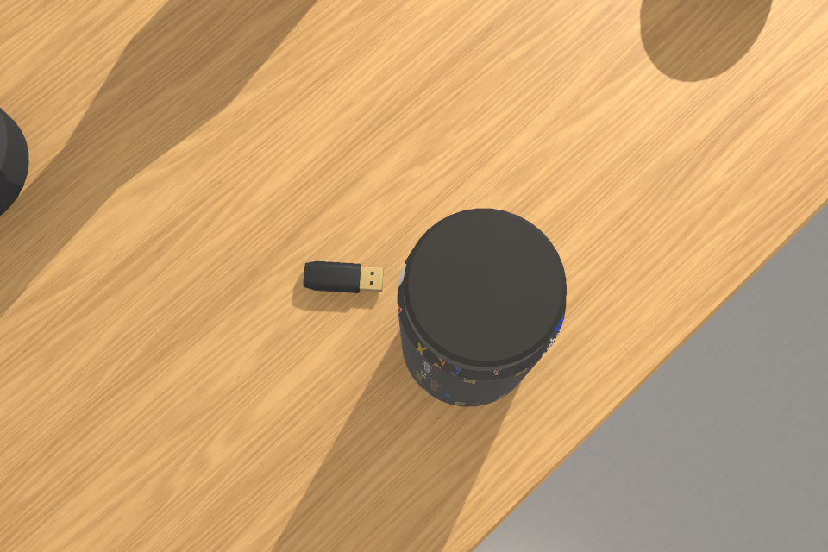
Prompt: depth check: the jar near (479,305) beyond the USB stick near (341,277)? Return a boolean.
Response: false

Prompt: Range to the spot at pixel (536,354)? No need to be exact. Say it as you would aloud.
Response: three hundred fifty-eight millimetres

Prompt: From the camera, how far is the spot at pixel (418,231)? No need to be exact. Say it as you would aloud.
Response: four hundred eighty-seven millimetres

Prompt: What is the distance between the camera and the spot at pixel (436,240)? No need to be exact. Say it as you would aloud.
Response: three hundred fifty-one millimetres

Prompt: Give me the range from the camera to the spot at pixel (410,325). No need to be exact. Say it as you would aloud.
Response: three hundred sixty millimetres

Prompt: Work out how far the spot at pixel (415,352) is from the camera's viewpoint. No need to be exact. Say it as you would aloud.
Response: three hundred seventy-two millimetres

